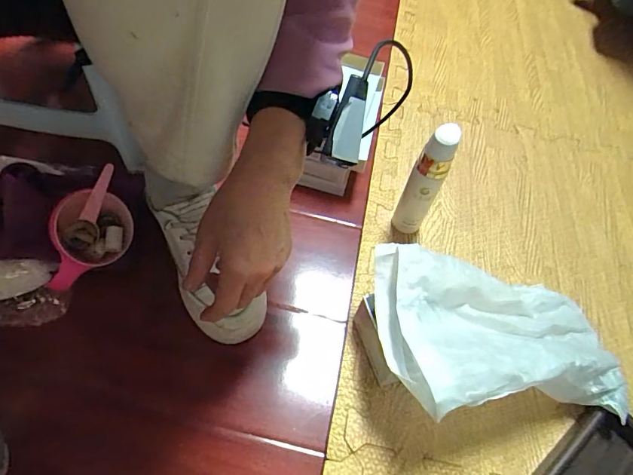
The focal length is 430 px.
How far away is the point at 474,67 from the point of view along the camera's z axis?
0.813m

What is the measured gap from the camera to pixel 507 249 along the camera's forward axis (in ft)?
1.942

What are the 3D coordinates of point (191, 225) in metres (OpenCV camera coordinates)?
(-0.136, -0.013, 0.468)

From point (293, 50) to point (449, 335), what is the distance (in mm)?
294

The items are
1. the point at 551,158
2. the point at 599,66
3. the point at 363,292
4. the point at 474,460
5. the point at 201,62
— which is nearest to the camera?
the point at 201,62

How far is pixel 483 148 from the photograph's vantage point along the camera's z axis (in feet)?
2.309

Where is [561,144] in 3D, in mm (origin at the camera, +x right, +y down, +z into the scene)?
(404, -154, 709)

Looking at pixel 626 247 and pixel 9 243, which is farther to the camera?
pixel 626 247

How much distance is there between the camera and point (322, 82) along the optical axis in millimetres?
340

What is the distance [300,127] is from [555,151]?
535 mm

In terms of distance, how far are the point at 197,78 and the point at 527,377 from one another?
366mm

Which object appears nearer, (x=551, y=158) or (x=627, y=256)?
(x=627, y=256)

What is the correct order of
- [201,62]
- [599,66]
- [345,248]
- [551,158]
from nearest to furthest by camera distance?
[201,62] < [345,248] < [551,158] < [599,66]

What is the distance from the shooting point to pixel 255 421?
17.81 inches

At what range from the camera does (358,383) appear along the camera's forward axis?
1.548 ft

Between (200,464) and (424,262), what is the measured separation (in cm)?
30.3

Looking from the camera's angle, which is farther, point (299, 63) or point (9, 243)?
point (9, 243)

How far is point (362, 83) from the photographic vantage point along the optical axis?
13.66 inches

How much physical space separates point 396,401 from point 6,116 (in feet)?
1.970

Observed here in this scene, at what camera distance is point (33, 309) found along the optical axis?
1.506 feet

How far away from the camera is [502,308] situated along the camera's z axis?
46.5 cm

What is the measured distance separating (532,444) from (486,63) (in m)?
0.666

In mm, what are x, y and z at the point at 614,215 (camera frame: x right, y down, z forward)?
(430, -32, 618)
